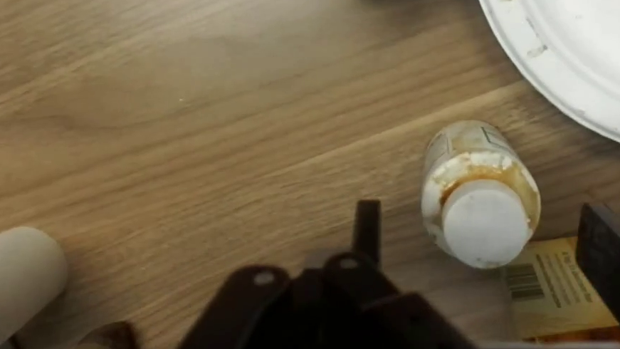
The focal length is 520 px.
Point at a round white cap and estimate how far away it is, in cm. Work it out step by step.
Position in the image: (484, 213)
Edges: (475, 180), (495, 267)
Apparent size = √((495 - 475)² + (267 - 180)²) = 89 px
Physical size ≈ 2.8 cm
Depth = focal length × physical size / apparent size = 520 × 2.8 / 89 = 16.4 cm
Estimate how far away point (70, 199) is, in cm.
28.4
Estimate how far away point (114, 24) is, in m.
0.26
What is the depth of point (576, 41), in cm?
23.1
